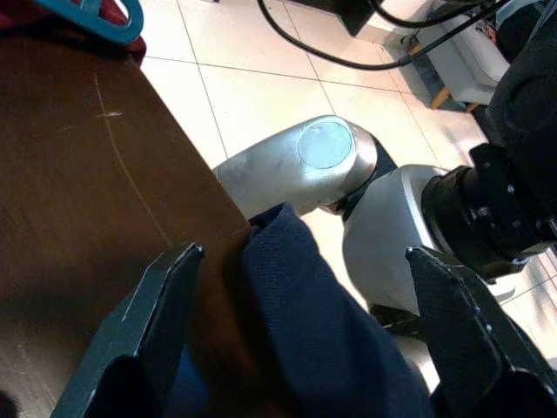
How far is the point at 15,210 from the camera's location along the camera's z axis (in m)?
0.129

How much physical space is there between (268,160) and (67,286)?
8.94 inches

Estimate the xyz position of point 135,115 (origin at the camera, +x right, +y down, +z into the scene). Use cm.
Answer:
(-7.4, -4.7, 17.8)

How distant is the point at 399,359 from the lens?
0.464 ft

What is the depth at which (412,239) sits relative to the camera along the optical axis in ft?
0.798

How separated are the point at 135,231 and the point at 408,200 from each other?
185mm

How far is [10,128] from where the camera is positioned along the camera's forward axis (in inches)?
5.67

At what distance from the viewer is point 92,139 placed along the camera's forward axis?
15.9 cm

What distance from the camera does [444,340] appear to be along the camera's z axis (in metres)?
0.088

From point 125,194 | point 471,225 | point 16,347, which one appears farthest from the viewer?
point 471,225

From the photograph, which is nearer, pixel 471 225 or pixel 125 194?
pixel 125 194

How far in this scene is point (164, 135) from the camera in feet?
0.590

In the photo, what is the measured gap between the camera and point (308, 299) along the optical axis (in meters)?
0.141

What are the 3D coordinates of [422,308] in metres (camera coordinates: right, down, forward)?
(0.041, 0.029, 0.103)

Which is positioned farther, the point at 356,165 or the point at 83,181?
the point at 356,165

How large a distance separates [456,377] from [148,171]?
14.2cm

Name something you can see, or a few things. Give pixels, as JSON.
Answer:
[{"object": "tiled floor", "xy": [252, 79]}]

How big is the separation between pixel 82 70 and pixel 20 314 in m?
0.122
